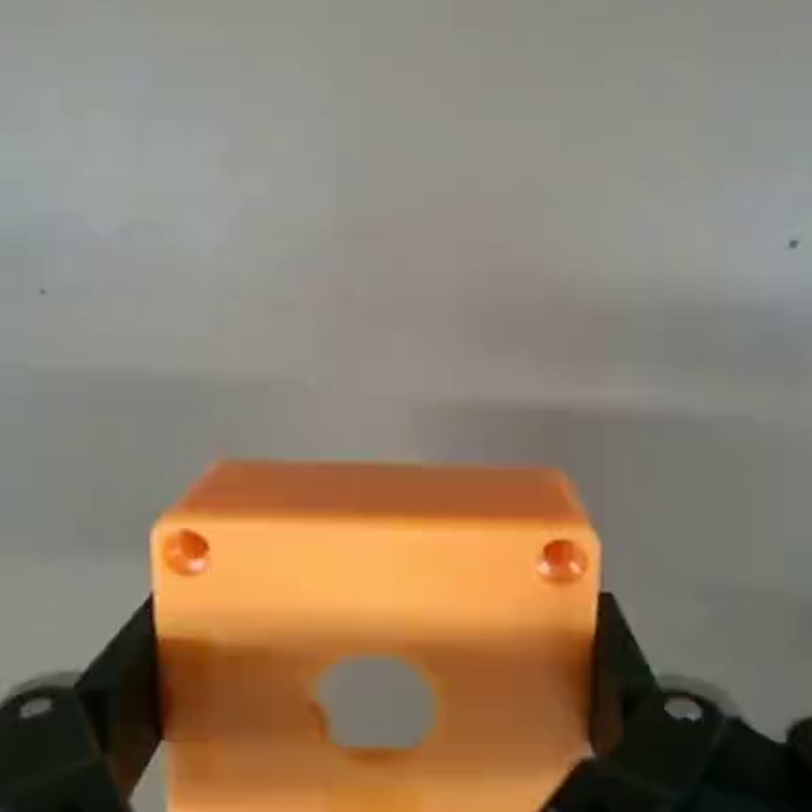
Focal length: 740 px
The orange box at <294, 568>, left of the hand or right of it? From what I can see, left.
